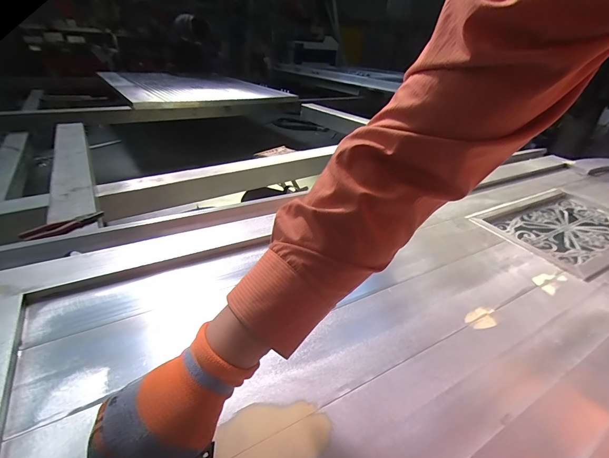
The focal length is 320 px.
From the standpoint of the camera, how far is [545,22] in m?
0.181

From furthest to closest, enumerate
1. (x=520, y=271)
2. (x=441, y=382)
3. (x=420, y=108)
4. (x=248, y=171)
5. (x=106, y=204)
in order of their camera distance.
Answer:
(x=248, y=171) > (x=106, y=204) > (x=520, y=271) > (x=441, y=382) > (x=420, y=108)

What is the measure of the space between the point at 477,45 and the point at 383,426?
34.7 centimetres

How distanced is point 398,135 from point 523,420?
0.324 metres

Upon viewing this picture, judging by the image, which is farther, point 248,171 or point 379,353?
point 248,171

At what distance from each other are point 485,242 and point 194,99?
2582mm

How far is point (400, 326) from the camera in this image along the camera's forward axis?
17.46 inches

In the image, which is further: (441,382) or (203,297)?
(203,297)

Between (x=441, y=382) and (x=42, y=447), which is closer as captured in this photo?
(x=42, y=447)

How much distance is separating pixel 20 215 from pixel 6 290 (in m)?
0.722

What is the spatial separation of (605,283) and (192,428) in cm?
70.9

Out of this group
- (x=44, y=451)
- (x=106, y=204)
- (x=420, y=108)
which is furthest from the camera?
(x=106, y=204)

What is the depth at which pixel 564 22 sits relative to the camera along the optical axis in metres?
0.178

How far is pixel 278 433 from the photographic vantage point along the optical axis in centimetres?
31.7

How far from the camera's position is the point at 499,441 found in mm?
311

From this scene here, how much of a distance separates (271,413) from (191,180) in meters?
1.071

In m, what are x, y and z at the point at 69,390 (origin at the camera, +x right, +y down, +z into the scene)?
(-0.251, 0.173, 0.339)

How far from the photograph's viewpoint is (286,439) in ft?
1.027

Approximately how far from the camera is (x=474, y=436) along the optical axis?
0.325m

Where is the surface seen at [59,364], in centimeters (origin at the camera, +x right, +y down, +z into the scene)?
(-28.2, 15.6, 36.5)

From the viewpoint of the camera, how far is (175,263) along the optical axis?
516 mm

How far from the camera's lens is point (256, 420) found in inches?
12.85

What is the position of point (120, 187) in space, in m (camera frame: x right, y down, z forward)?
(-0.651, -0.149, 1.125)
